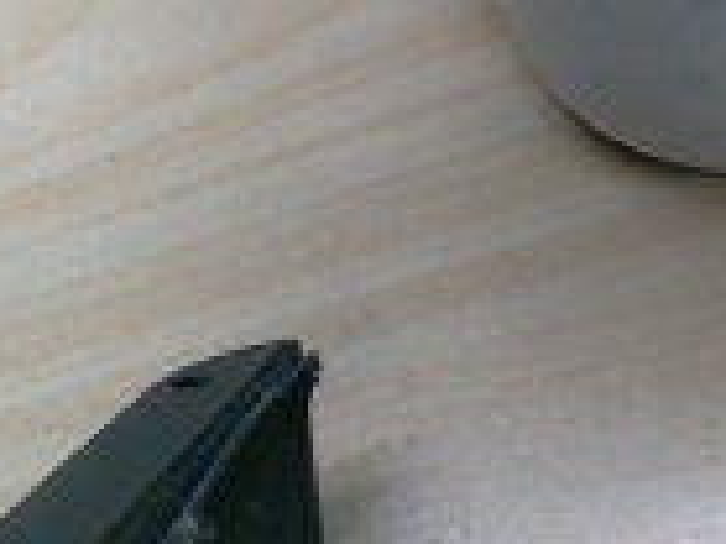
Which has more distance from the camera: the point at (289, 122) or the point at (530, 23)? point at (289, 122)
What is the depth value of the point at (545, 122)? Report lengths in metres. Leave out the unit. 0.127
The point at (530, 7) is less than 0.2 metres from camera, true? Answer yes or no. Yes
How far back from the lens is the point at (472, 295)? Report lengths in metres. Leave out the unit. 0.116
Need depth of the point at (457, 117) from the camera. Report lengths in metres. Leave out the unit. 0.129
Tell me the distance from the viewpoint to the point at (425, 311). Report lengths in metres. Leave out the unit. 0.117
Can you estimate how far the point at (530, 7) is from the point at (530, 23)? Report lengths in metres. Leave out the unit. 0.003
